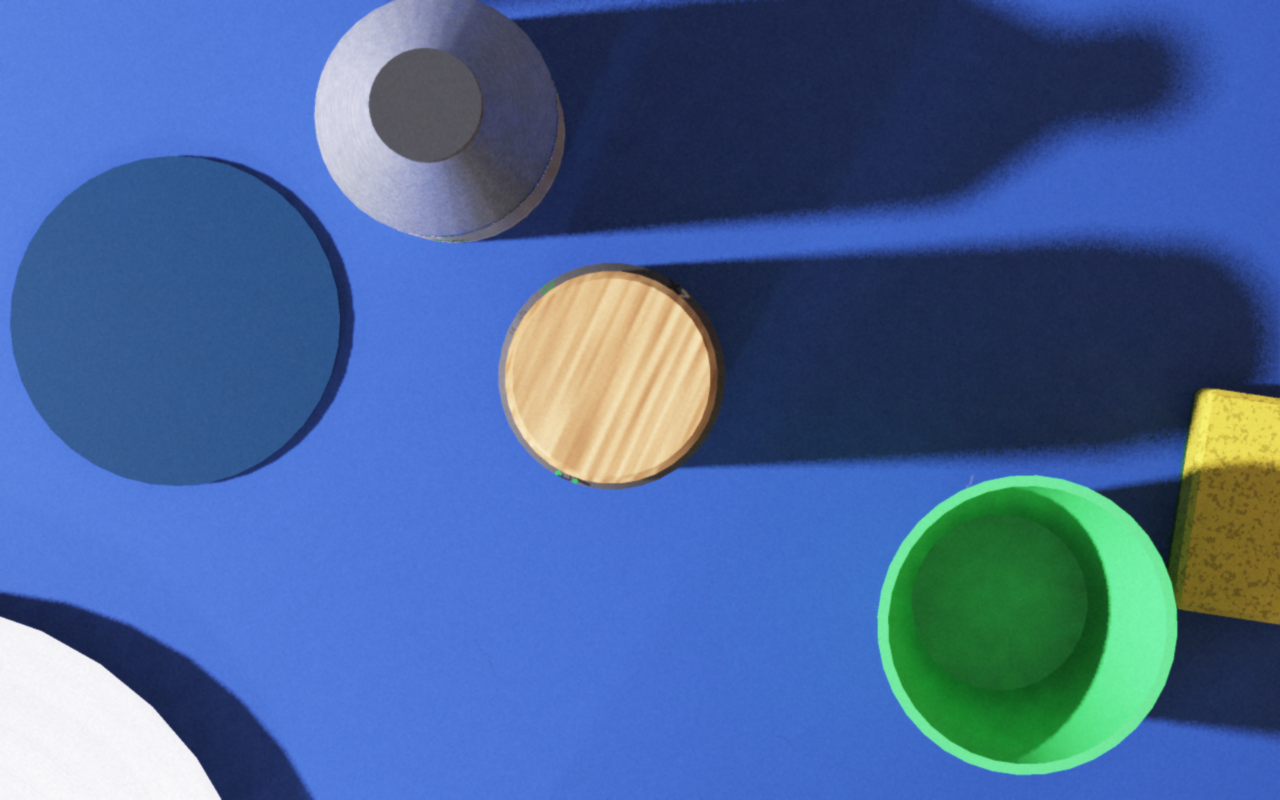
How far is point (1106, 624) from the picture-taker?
1176 millimetres

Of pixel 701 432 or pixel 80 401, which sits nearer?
pixel 701 432

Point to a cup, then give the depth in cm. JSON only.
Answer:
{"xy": [1027, 625], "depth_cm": 119.9}

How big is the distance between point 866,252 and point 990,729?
0.156m

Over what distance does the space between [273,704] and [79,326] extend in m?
0.132

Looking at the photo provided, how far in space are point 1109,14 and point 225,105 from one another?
0.276 m

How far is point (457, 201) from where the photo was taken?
106.2cm

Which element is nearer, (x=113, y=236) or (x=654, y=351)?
(x=654, y=351)

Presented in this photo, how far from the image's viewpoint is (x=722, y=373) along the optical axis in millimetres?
1073

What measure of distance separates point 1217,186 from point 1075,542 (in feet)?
0.395

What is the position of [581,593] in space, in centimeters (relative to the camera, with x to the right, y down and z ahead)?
(-1.8, 6.0, 120.3)

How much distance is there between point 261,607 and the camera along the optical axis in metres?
1.203

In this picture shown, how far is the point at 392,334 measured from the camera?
120.1cm

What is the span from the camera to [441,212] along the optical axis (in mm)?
1065

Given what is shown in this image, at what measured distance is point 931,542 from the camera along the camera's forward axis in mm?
1179

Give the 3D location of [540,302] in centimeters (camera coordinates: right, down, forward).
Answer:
(-2.7, -2.7, 105.4)

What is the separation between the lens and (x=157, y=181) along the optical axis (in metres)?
1.196

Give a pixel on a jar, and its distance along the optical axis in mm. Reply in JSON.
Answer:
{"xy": [611, 376], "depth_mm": 1054}
